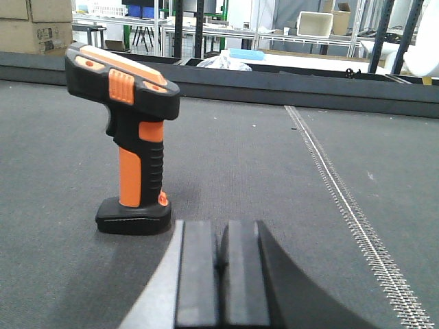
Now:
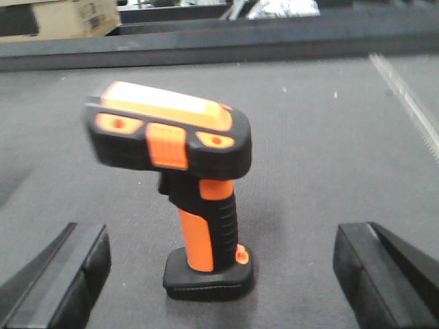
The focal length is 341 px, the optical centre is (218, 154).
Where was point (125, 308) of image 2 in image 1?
[58, 237]
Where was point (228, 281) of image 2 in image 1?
[149, 215]
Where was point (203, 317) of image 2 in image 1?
[126, 244]
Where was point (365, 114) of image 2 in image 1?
[273, 139]
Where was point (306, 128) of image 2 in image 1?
[227, 143]
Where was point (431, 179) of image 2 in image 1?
[311, 179]
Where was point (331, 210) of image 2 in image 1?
[237, 191]
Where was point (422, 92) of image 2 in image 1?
[317, 131]
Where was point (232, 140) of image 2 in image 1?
[166, 90]
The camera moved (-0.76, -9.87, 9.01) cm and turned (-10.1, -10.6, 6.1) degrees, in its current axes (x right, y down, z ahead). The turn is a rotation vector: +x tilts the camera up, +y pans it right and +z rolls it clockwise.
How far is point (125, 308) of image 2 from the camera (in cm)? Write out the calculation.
Match in image 1: (58, 237)
Lens distortion: small
Without the rotation = (58, 237) rotated by (10.1, 10.6, -6.1) degrees = (139, 184)
Parallax in y = 184 - 308 = -124 px
Pixels from centre = 184 - 154 = 30 px
Depth = (focal length × move down - pixels from centre × move ahead) / parallax = (341 × (-9.87) - 30 × 9.01) / (-124) = (-3365.67 - 270.3) / (-124) = -3635.97 / (-124) = 29.3 cm
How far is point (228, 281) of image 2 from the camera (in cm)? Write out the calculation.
Match in image 1: (149, 215)
Lens distortion: small
Without the rotation = (149, 215) rotated by (10.1, 10.6, -6.1) degrees = (217, 157)
Parallax in y = 157 - 281 = -124 px
Pixels from centre = 157 - 154 = 3 px
Depth = (focal length × move down - pixels from centre × move ahead) / parallax = (341 × (-9.87) - 3 × 9.01) / (-124) = (-3365.67 - 27.03) / (-124) = -3392.7 / (-124) = 27.4 cm
